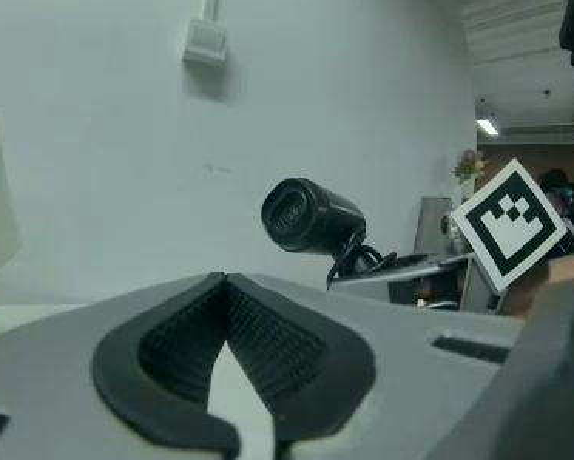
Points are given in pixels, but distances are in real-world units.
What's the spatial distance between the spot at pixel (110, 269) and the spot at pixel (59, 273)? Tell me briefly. Somewhere around 109 mm.
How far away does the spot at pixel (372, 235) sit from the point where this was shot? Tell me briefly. Somewhere near 865 mm.
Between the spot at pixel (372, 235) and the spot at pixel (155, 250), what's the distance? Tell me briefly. That's roughly 714 mm.
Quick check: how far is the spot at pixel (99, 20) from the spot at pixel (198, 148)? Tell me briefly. That's roughly 351 mm.
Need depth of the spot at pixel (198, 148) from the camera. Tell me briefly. Estimated at 437 mm.
